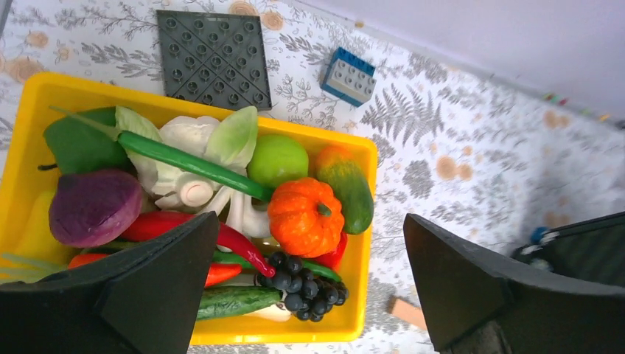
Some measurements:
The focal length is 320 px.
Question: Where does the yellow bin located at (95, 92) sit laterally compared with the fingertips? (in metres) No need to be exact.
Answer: 0.21 metres to the left

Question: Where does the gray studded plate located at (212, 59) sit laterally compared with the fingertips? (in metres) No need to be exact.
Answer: 0.13 metres to the left

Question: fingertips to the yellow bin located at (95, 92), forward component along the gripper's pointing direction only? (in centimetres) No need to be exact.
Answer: About 18 centimetres

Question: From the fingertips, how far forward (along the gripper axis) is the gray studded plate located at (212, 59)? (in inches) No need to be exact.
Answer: About 11 inches

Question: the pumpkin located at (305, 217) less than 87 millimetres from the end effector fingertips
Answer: No

